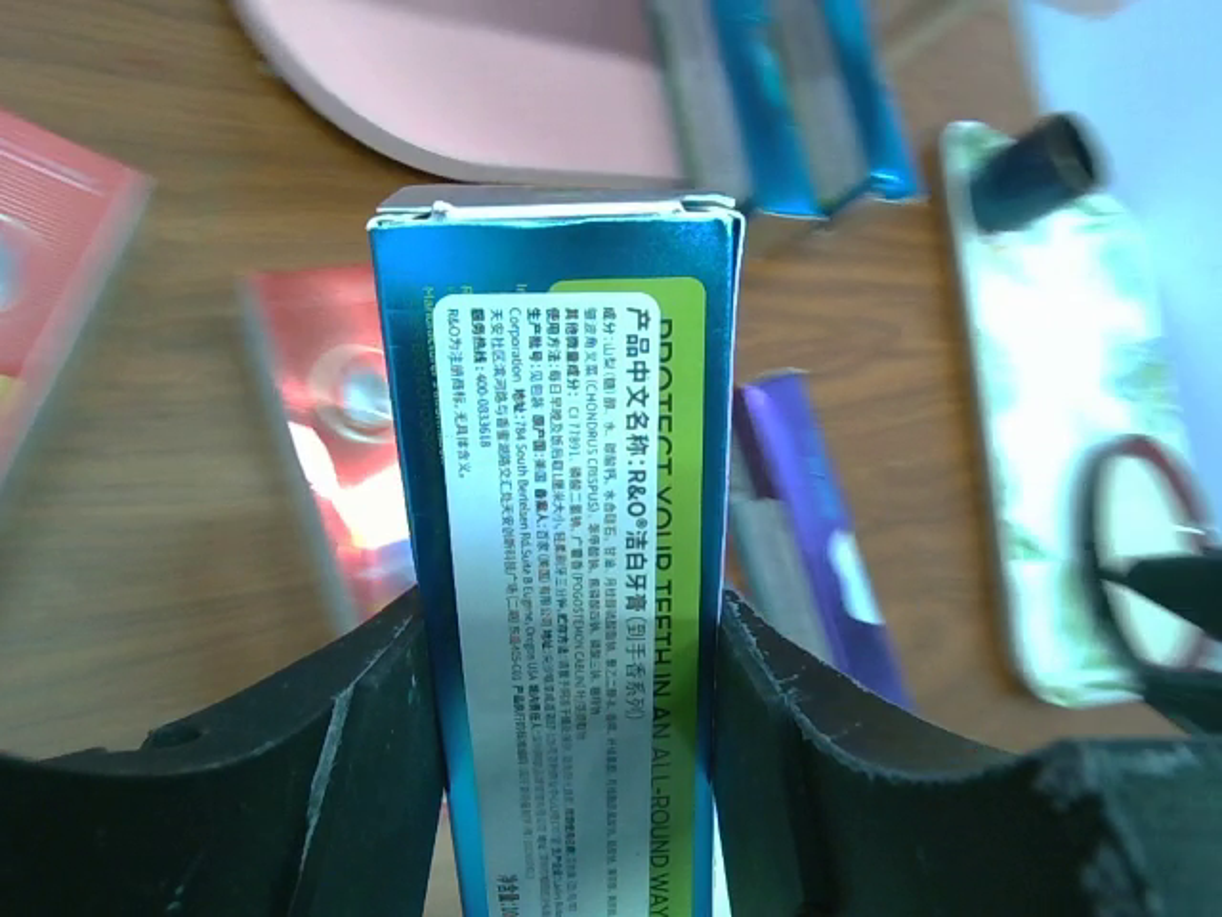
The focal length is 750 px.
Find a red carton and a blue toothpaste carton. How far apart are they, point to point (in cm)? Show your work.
Red carton: pixel (69, 201), depth ≈ 22.4 cm
Blue toothpaste carton: pixel (558, 323), depth ≈ 9.7 cm
Offset in the image plane ≈ 17.1 cm
Depth offset = 22.4 − 9.7 = 12.7 cm
Total distance = √(offset in the image plane² + depth offset²) = √(17.1² + 12.7²) = 21.3 cm
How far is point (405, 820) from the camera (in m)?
0.094
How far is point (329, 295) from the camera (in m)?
0.260
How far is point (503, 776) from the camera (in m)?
0.122
